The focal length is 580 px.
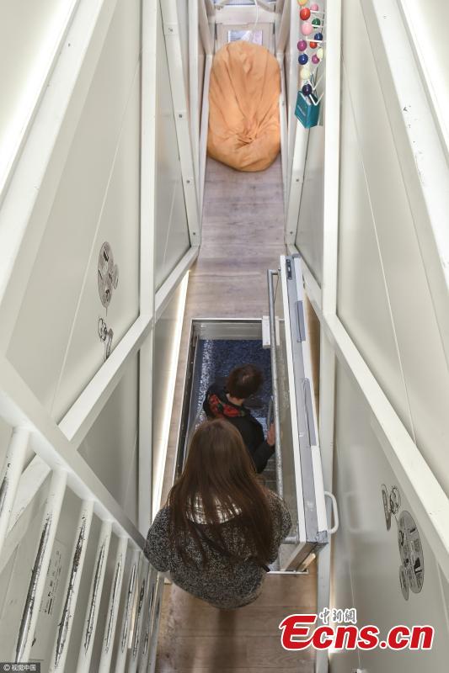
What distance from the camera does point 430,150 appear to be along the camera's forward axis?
3.82 feet

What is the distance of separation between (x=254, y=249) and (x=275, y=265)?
24 centimetres

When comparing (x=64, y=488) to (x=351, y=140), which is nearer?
(x=64, y=488)

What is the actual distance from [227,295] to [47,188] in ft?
9.94

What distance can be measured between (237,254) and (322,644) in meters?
2.81

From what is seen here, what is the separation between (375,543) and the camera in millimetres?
1902

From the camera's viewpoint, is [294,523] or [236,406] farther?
[236,406]

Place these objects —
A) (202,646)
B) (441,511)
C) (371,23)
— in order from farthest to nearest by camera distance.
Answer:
1. (202,646)
2. (371,23)
3. (441,511)

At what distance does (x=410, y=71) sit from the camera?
133cm

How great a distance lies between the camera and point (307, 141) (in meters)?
3.31

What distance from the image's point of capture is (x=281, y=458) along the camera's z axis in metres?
2.48

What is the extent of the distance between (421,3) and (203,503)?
1.41m

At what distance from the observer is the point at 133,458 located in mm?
2502

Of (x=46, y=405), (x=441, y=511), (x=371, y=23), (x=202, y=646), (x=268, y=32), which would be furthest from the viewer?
(x=268, y=32)

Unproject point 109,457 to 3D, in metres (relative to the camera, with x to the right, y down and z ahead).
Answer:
(-0.41, 0.44, 2.08)

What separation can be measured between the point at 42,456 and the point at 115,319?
0.92 m

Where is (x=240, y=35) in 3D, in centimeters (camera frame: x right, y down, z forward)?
(16, -293, 559)

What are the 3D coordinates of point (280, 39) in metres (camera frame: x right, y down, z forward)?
(0.49, -2.63, 5.08)

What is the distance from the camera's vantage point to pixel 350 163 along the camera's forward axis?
7.18ft

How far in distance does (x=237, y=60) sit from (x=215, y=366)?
2.76 m

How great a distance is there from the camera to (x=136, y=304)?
7.84 ft

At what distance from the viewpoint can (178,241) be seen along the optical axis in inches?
144

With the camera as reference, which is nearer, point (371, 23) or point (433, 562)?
point (433, 562)
